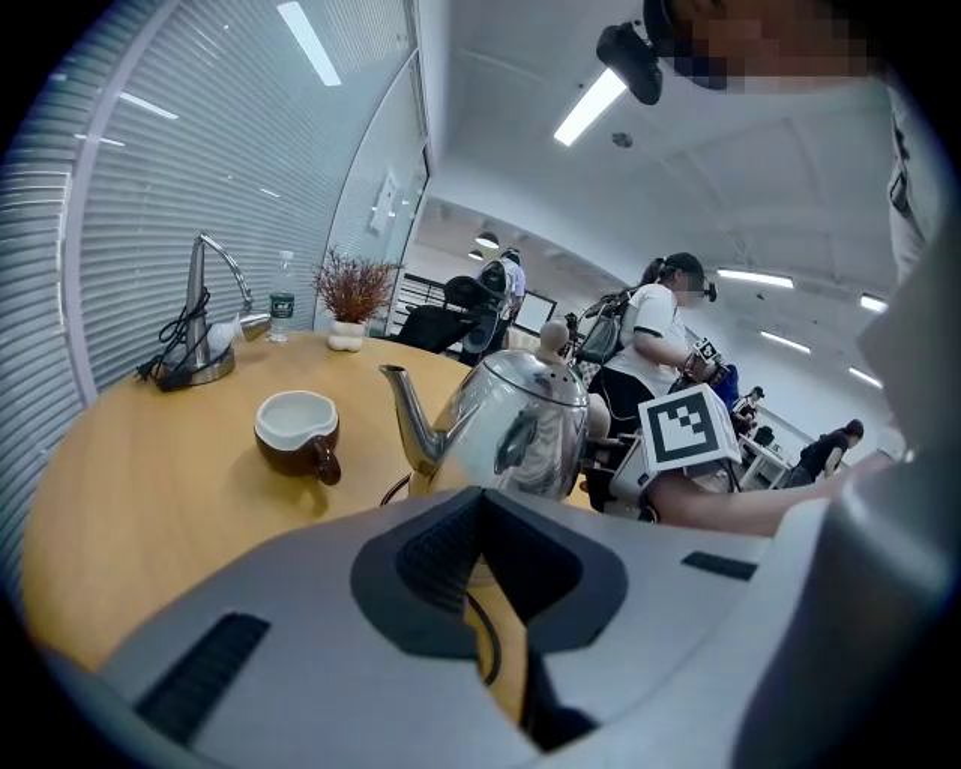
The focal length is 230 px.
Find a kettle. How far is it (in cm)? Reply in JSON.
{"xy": [512, 428], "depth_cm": 14.4}
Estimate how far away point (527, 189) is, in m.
2.538
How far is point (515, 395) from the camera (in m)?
0.147
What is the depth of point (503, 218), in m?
2.702
